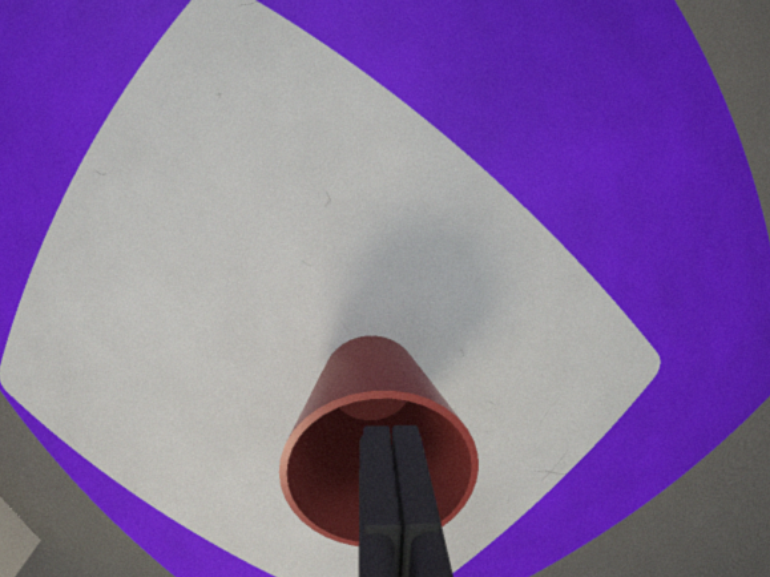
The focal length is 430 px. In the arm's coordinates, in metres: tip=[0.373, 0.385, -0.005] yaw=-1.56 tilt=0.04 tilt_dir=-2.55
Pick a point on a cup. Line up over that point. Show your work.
Cup: pixel (337, 435)
Where the gripper would land: (379, 391)
Offset right in the image ≈ -0.019 m
Offset up in the image ≈ -0.058 m
Image right, in the arm's axes = (cos(yaw), sin(yaw)) = (cos(-1.56), sin(-1.56)) = (0.011, -1.000)
Image up, in the arm's axes = (-sin(yaw), cos(yaw)) = (1.000, 0.011)
Move = offset right × image right + offset up × image up = -0.019 × (0.011, -1.000) + (-0.058) × (1.000, 0.011) = (-0.058, 0.018) m
New position = tip + move = (0.373, 0.385) + (-0.058, 0.018) = (0.315, 0.403) m
Distance to move = √((-0.058)² + 0.018²) = 0.061 m
Lined up before moving (within 0.02 m)? 0.061 ≥ 0.02, so no
